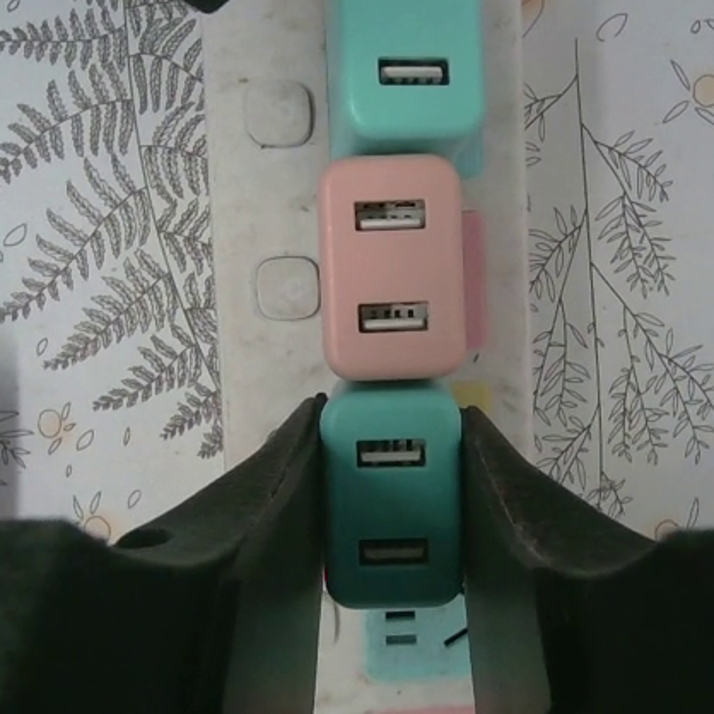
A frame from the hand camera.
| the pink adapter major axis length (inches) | 1.6 |
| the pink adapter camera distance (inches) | 4.7 |
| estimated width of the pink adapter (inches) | 1.0 |
